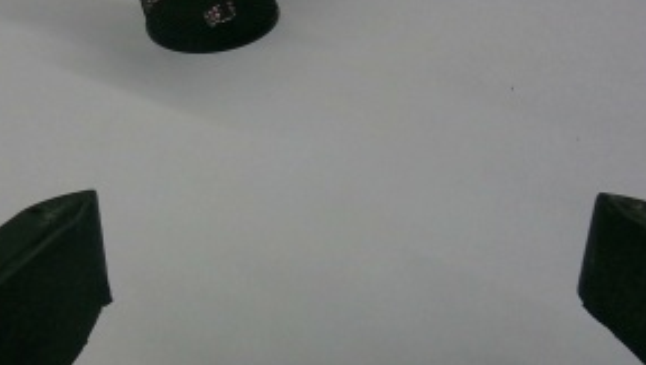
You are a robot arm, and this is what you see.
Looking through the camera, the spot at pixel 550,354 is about 0.15 metres away.
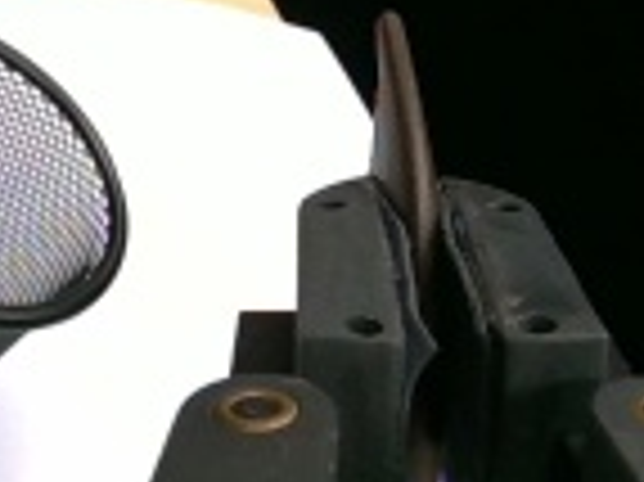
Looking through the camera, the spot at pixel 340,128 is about 0.61 metres away.
